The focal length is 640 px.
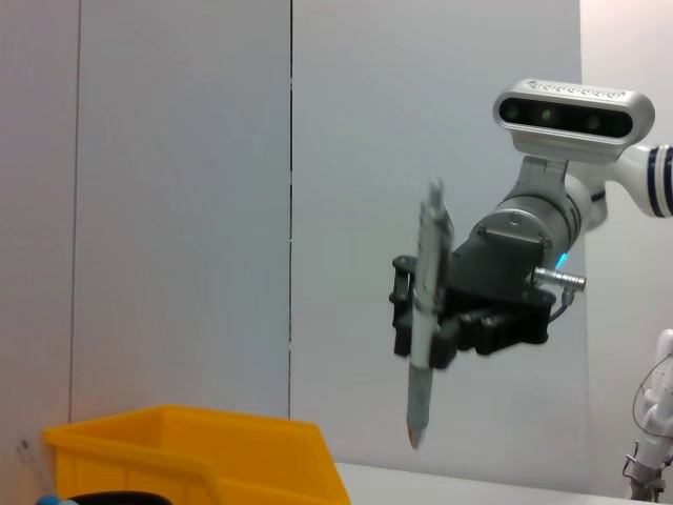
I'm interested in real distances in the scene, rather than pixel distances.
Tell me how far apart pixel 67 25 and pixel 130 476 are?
39.1cm

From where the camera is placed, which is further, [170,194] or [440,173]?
[440,173]

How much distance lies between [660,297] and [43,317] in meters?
2.214

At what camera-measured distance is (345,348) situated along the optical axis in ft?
2.995

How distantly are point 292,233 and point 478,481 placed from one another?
16.70 inches

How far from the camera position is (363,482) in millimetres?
818

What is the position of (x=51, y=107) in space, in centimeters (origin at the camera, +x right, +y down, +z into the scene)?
(-24.0, -12.7, 55.7)

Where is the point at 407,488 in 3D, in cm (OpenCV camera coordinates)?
(9.6, 28.7, 79.2)

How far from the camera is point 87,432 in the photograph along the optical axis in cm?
56.5

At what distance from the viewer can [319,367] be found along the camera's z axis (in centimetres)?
92.6

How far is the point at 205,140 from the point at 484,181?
365 millimetres

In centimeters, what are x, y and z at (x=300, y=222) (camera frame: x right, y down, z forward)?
(-4.3, -4.8, 94.6)

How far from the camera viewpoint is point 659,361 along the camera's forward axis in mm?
1986

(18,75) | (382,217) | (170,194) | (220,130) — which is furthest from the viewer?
(382,217)

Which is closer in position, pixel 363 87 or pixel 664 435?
pixel 363 87

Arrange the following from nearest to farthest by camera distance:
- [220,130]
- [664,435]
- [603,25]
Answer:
[220,130], [664,435], [603,25]

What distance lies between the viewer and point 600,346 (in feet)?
7.565

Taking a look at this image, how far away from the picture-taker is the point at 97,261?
0.602 meters

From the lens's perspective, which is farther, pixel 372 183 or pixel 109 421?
pixel 372 183

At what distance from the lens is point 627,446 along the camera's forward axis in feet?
7.412

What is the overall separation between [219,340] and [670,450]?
1610 millimetres

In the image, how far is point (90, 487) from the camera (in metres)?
0.515

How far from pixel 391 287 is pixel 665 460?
56.54 inches
